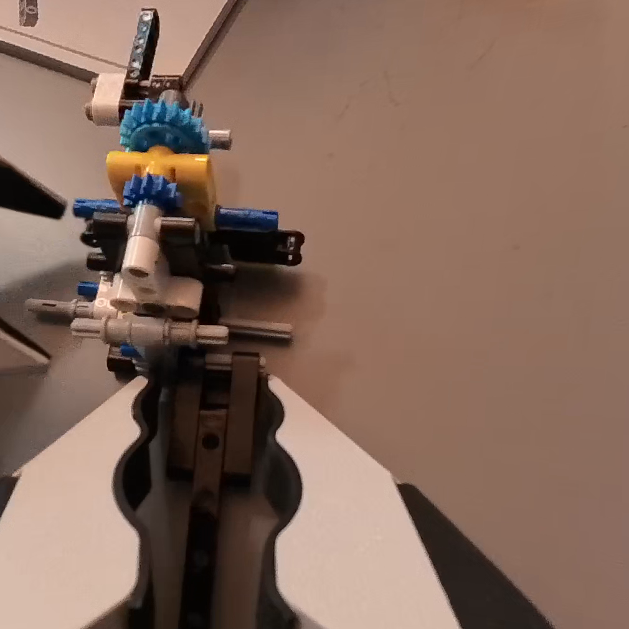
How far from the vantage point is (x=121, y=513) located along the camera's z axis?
75 millimetres

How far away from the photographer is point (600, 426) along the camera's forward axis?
15.9 centimetres

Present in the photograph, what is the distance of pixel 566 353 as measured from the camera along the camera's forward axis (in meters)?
0.168

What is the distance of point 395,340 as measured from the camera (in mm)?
166

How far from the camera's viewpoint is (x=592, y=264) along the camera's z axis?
0.182m

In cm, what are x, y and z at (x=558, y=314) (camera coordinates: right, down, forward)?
(7.0, 0.5, 17.4)

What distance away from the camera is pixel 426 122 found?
8.00 inches

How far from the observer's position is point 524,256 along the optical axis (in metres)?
0.182

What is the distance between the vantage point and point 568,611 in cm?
13.5

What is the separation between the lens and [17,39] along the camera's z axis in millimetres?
209
